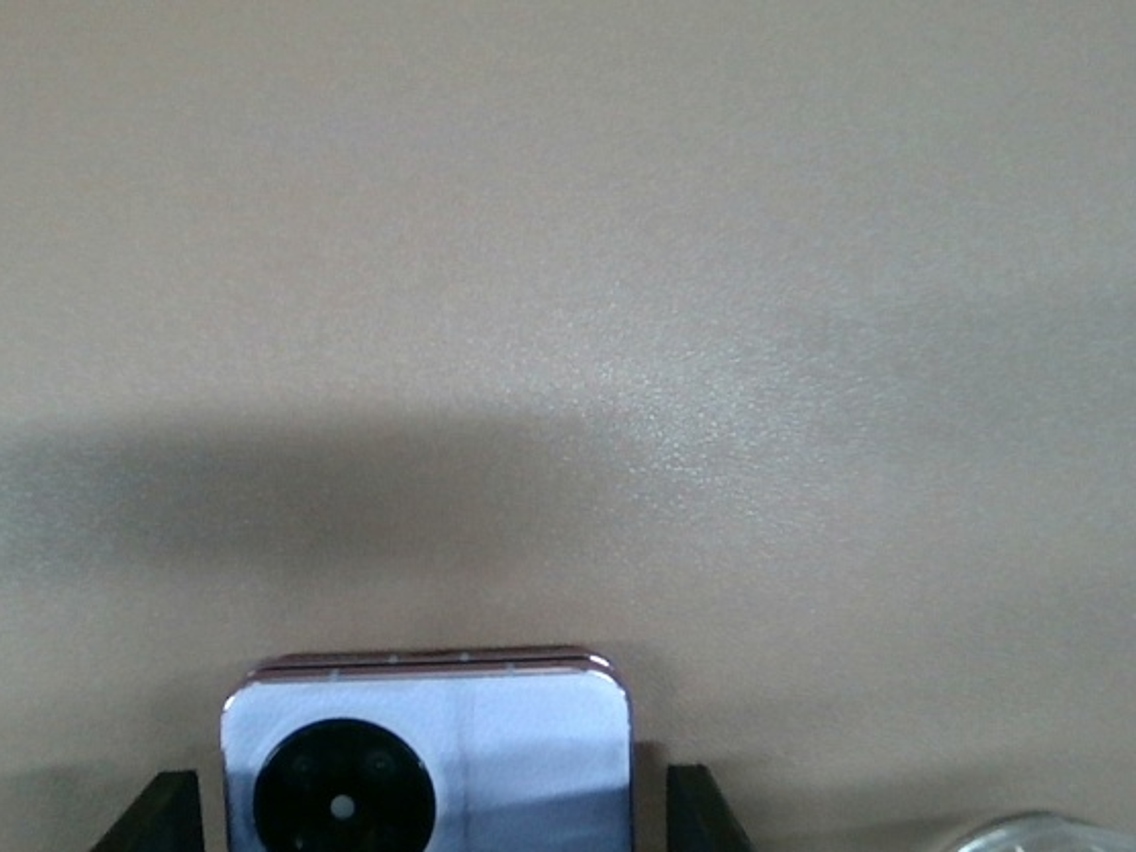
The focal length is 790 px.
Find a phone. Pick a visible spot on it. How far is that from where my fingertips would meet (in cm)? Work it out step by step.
Where the fingertips would meet: pixel (435, 781), depth ≈ 16.4 cm
Phone: pixel (430, 806), depth ≈ 14.4 cm
Ahead = object depth - fingertip depth = 14.4 - 16.4 = -2.0 cm
Right of the fingertips ≈ 0.0 cm
Down from the fingertips ≈ -0.3 cm
Straight-line distance = √(ahead² + right² + down²) = √((-2.0)² + 0.0² + (-0.3)²) = 2.0 cm
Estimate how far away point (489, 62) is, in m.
0.154
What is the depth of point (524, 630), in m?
0.158
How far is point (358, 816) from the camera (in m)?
0.144
